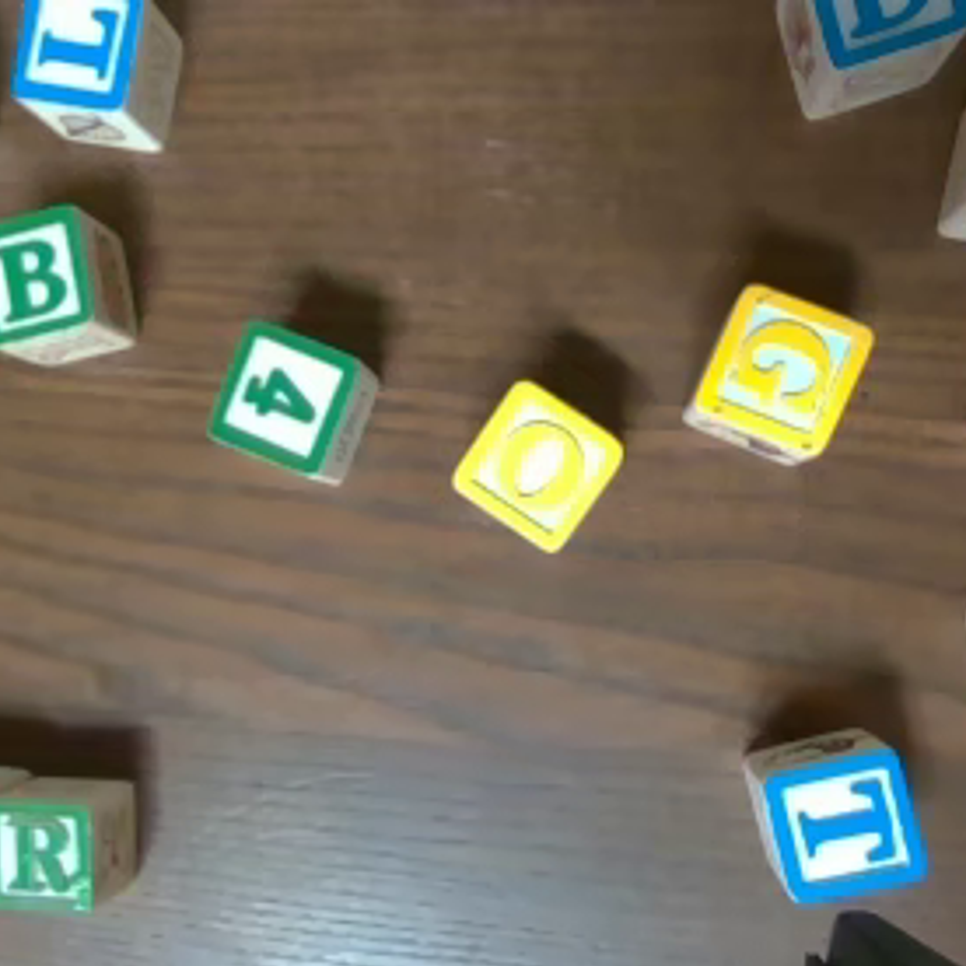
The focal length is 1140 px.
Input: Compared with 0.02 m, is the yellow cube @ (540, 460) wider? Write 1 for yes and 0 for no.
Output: 1
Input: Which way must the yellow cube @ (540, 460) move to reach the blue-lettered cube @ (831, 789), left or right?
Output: right
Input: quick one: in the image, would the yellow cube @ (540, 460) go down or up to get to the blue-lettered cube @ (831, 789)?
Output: down
